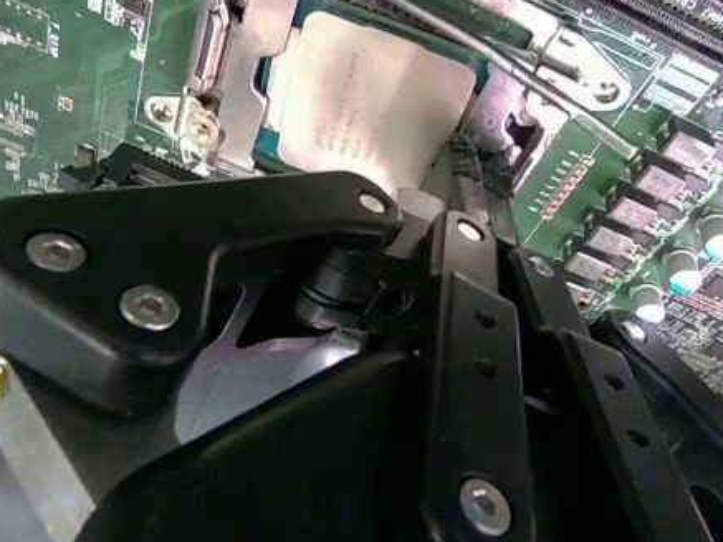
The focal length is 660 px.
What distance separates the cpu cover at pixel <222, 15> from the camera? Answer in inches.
Approximately 5.5 inches.

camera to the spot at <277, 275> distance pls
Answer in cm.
Approximately 10.5 centimetres.

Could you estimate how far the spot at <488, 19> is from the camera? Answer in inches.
Approximately 5.2 inches.

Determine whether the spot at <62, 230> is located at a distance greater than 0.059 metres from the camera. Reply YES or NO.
YES.

